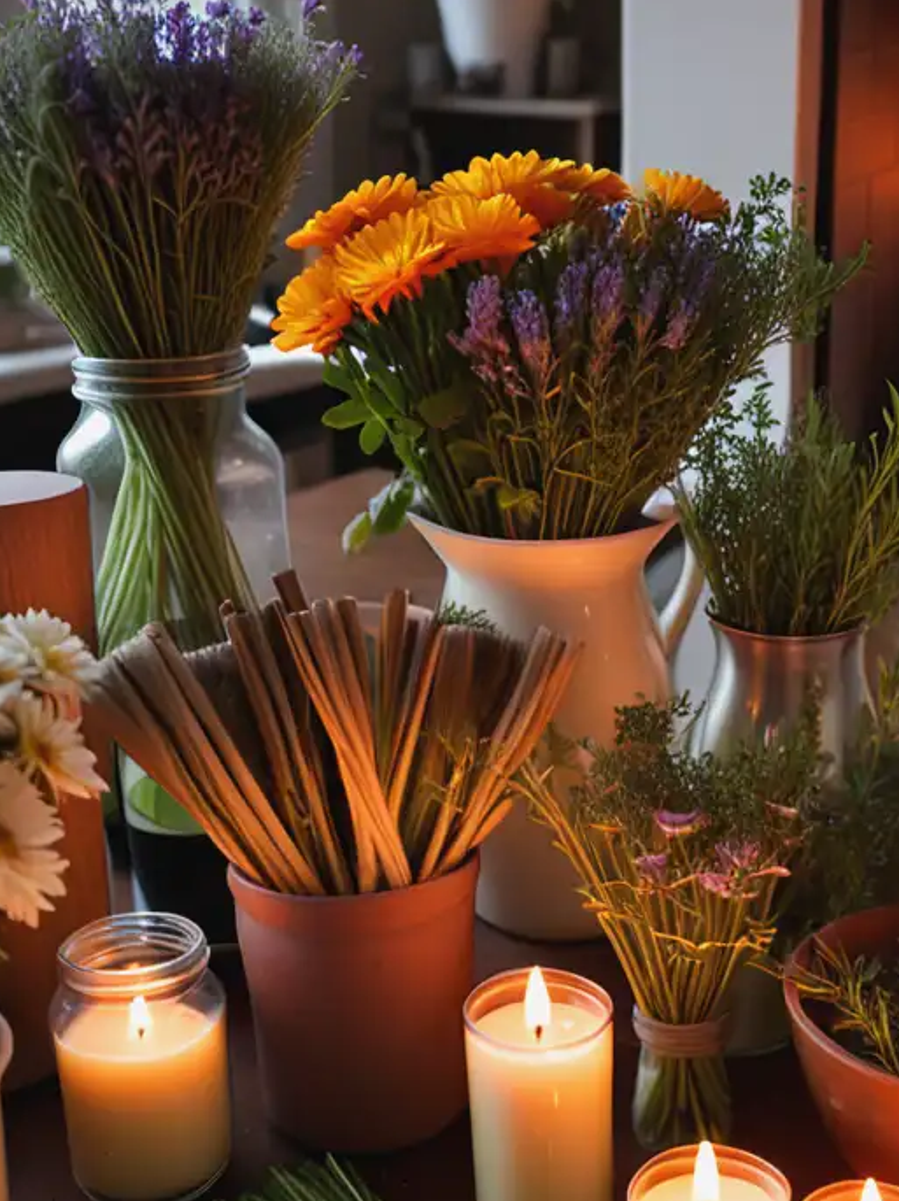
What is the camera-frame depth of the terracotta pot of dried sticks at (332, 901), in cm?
71.6
